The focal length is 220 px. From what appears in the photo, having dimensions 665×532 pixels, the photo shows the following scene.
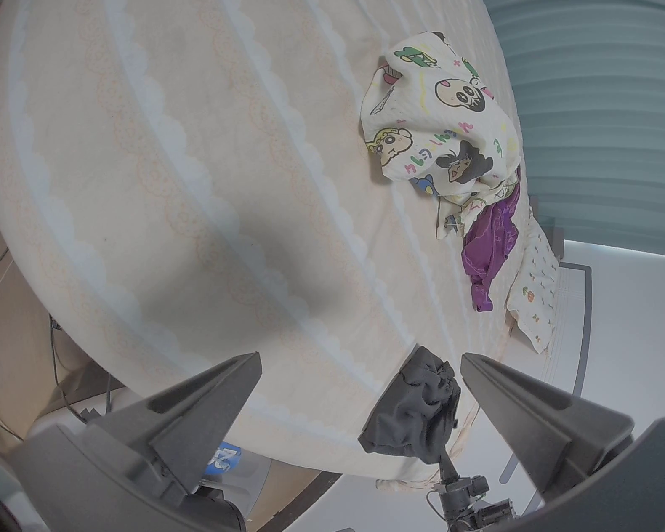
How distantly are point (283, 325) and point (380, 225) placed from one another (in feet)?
0.428

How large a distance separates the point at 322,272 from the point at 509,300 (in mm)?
910

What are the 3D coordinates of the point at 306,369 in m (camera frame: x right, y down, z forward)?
(-0.024, 0.092, 0.185)

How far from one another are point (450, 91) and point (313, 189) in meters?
0.139

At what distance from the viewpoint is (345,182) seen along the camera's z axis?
0.583ft

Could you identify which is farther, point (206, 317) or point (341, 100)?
point (341, 100)

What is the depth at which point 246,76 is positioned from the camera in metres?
0.110

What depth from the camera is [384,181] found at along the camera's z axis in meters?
0.205

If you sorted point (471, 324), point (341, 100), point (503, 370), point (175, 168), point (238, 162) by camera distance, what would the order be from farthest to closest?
point (471, 324)
point (341, 100)
point (238, 162)
point (175, 168)
point (503, 370)

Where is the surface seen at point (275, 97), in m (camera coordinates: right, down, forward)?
(-0.043, -0.116, 0.126)

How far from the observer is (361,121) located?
173 millimetres

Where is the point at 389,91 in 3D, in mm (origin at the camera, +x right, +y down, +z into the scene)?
(47, -152, 152)

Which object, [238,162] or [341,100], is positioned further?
[341,100]

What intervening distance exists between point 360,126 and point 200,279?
17.8 cm

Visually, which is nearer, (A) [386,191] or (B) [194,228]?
(B) [194,228]

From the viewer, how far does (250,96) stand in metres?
0.117

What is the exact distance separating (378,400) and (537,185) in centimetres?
175.5

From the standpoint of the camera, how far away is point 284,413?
0.177 metres

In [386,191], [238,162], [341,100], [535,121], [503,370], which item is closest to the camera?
[503,370]

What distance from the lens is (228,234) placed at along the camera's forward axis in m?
0.131

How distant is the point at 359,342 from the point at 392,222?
0.133m

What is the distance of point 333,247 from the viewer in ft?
0.598

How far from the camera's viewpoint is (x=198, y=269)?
122 mm
